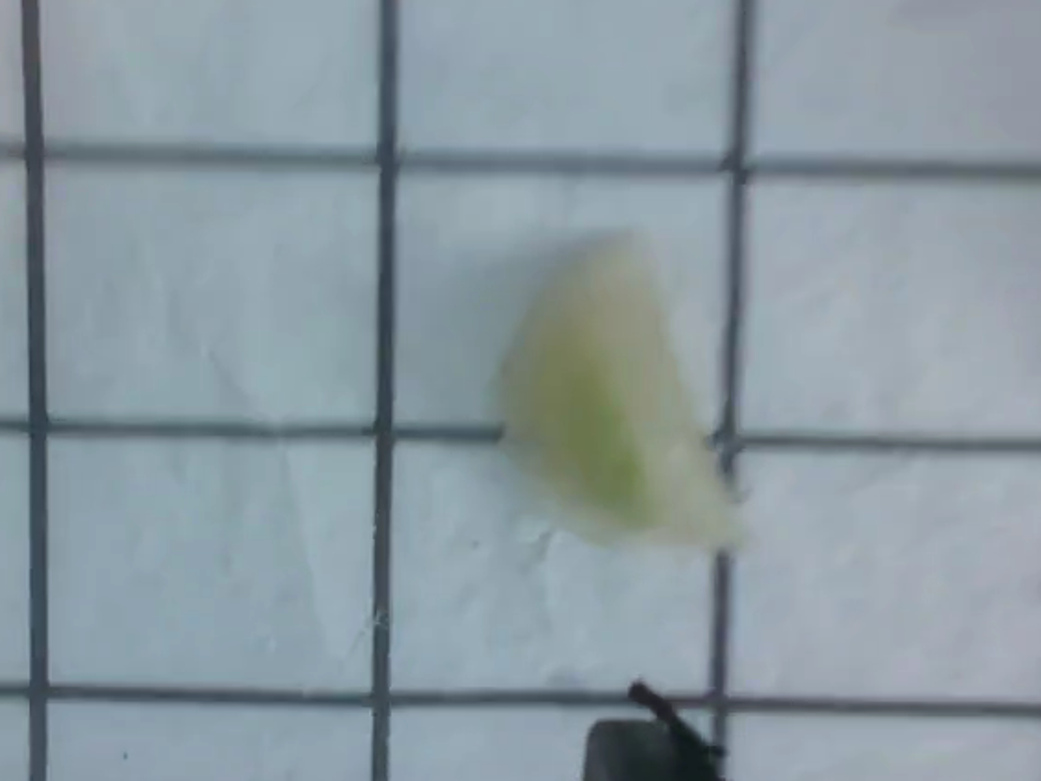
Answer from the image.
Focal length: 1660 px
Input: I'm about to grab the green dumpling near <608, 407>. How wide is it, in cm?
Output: 2.7 cm
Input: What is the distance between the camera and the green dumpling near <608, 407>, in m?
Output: 0.233 m
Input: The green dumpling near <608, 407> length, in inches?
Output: 1.6 in
